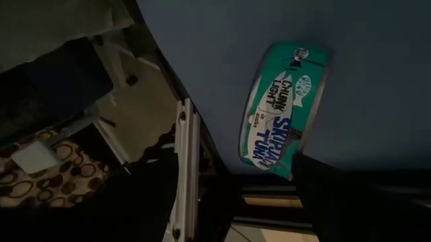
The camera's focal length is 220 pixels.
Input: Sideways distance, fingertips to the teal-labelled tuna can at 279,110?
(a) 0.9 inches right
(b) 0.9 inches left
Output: a
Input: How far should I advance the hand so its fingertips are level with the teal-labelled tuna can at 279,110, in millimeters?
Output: 18 millimeters.
